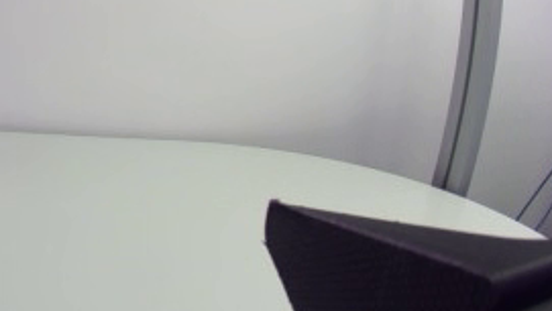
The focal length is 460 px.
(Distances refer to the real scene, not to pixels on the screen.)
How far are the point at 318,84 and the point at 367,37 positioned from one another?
5.30 inches

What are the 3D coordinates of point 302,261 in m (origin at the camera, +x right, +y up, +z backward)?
(0.006, -0.022, -0.094)

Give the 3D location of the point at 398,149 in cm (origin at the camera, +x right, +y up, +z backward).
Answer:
(26.6, 0.7, -97.8)

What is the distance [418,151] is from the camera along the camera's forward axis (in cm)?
99.8

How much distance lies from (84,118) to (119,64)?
115 millimetres

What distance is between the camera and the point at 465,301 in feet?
0.177

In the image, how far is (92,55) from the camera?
0.717 meters

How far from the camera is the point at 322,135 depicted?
90.7 cm

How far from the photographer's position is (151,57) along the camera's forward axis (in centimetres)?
75.1

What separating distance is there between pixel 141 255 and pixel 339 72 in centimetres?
56.3

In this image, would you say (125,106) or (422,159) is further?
(422,159)

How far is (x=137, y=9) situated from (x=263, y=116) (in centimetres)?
30.0

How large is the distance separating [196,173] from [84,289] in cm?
31.8

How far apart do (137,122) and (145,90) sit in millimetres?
60

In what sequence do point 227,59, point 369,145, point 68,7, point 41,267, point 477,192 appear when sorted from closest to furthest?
1. point 41,267
2. point 68,7
3. point 227,59
4. point 369,145
5. point 477,192

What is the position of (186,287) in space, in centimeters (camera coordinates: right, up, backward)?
(-7.5, -12.0, -40.3)

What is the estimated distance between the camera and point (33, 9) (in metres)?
0.656

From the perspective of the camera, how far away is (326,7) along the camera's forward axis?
2.696 ft

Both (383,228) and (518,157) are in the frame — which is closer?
(383,228)

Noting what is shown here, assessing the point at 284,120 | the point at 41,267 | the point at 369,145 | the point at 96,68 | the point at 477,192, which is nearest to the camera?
the point at 41,267

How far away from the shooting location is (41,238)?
42.1 centimetres

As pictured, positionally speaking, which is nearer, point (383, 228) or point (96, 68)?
point (383, 228)

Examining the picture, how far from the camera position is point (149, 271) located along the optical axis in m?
0.414
